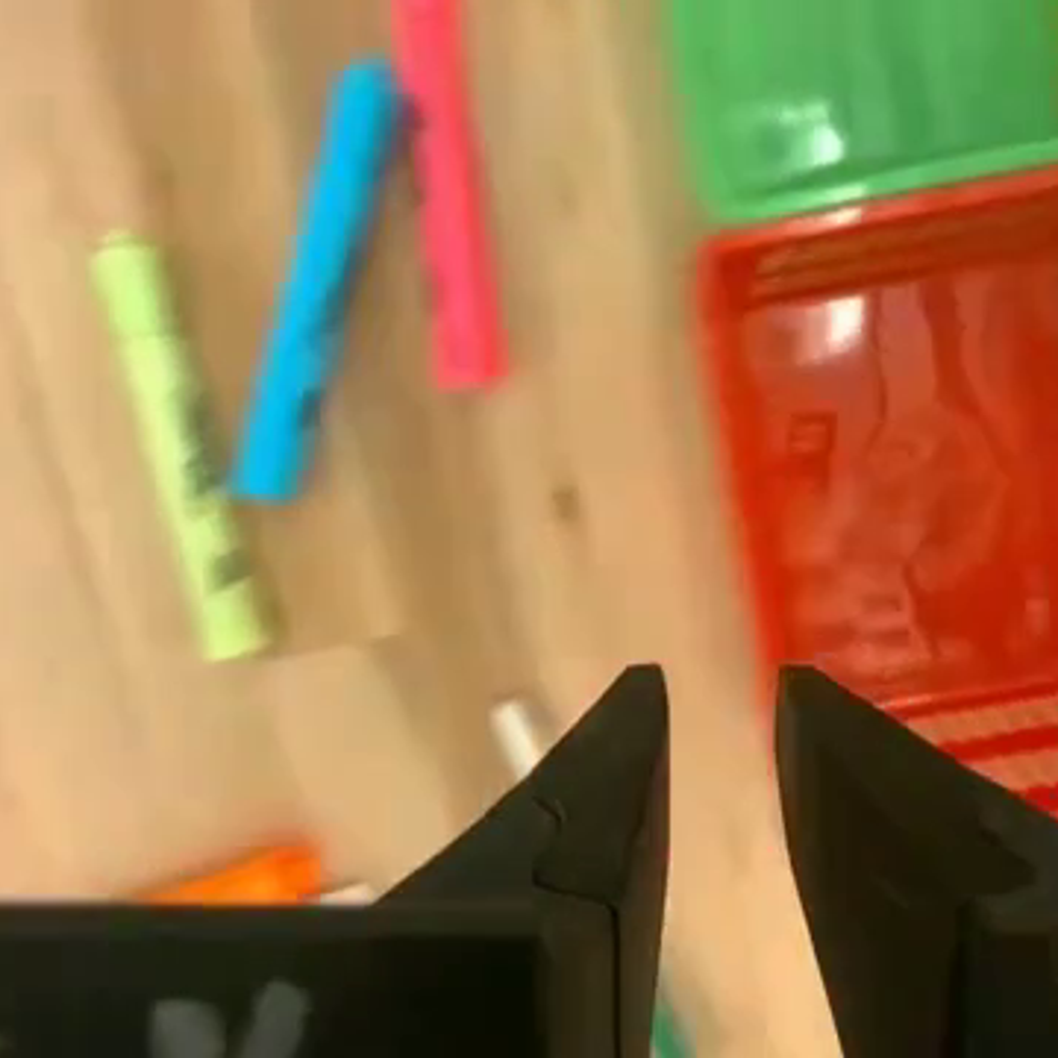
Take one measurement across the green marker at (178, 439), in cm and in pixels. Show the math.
Real span ≈ 11.9 cm
Opposite edges: (118, 233), (240, 653)
Apparent span = √((240 − 118)² + (653 − 233)²) = 437 px
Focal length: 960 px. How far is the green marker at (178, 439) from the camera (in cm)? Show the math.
Depth = focal length × real span ÷ apparent span = 960 × 11.9 ÷ 437 = 26.1 cm
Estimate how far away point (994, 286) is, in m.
0.263
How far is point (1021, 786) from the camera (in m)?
0.242
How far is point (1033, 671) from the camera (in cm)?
28.0
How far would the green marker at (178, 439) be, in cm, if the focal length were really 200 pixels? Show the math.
Depth = focal length × real span ÷ apparent span = 200 × 11.9 ÷ 437 = 5.4 cm
